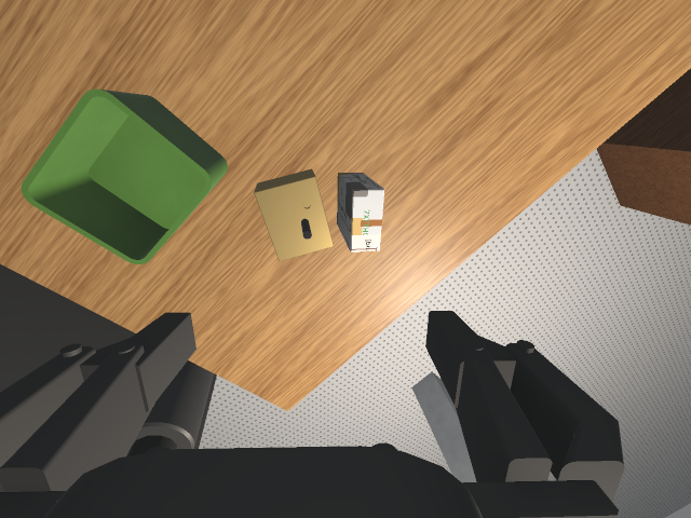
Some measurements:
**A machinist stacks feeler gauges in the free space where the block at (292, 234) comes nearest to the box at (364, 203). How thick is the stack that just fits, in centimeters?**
1.0 centimeters

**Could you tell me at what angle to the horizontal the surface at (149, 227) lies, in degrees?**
90 degrees

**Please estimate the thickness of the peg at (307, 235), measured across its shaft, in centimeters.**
0.7 centimeters

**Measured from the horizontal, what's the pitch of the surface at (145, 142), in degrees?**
0 degrees

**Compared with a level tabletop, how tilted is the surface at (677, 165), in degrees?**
90 degrees

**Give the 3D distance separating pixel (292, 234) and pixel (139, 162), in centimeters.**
13.9 centimeters

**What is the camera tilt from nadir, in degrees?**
28 degrees

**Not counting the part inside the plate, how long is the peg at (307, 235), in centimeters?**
3.1 centimeters

